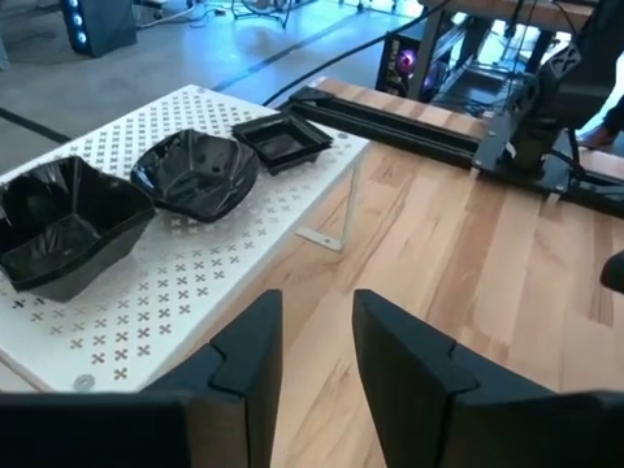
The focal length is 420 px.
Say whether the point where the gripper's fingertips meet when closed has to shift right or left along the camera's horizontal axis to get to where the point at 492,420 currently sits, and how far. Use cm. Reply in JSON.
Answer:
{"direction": "right", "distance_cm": 1.9}

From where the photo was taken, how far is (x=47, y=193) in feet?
0.840

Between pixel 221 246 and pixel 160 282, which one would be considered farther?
pixel 221 246

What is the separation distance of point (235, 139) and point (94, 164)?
0.386ft

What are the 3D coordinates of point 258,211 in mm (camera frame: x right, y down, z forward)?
(-40, -16, 304)

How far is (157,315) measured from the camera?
8.97 inches

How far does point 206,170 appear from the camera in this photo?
321 millimetres

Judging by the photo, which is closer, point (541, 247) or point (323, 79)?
point (541, 247)

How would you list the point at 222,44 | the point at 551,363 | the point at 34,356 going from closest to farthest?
the point at 34,356 < the point at 551,363 < the point at 222,44

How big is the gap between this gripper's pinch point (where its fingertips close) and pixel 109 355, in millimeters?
148

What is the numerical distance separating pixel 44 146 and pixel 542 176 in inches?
86.60

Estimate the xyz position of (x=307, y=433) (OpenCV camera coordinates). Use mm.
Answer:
(-4, 155, 324)

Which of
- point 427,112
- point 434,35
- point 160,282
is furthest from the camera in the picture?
point 434,35

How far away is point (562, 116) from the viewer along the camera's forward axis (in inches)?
21.25

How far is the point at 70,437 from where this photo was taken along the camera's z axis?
35 mm

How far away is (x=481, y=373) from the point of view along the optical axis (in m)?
0.065

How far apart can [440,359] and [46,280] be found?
19.1cm

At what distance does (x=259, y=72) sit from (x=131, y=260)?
293.7cm

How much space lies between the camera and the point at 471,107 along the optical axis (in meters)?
2.341

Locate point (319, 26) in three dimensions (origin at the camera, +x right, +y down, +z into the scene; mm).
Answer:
(58, -1869, 3813)

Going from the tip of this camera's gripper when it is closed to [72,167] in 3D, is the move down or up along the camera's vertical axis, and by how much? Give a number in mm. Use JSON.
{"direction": "up", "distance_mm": 64}

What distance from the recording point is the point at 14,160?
74.47 inches

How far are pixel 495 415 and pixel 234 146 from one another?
29.2cm

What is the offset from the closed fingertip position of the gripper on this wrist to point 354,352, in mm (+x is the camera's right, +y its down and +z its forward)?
(35, 88, 274)

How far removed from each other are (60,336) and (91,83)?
9.422 feet

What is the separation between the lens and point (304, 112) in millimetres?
715

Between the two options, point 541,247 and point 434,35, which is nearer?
point 541,247
